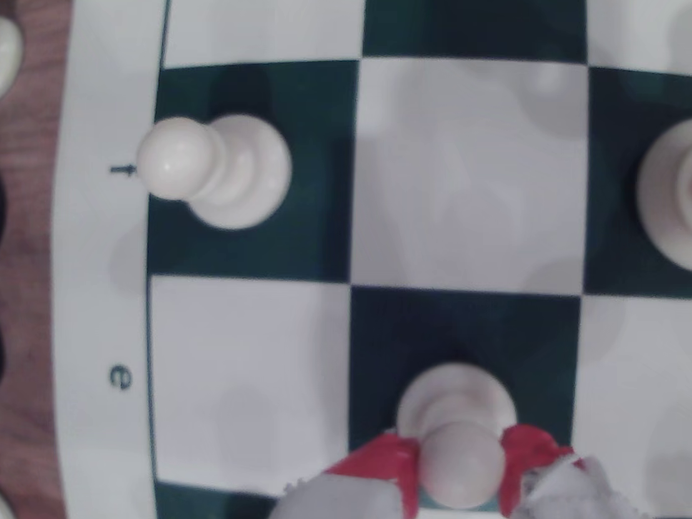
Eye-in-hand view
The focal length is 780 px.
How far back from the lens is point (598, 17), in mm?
116 mm
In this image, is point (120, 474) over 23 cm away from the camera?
no
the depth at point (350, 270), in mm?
126 mm
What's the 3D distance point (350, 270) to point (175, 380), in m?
0.038 m
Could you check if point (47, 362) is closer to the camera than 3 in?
no
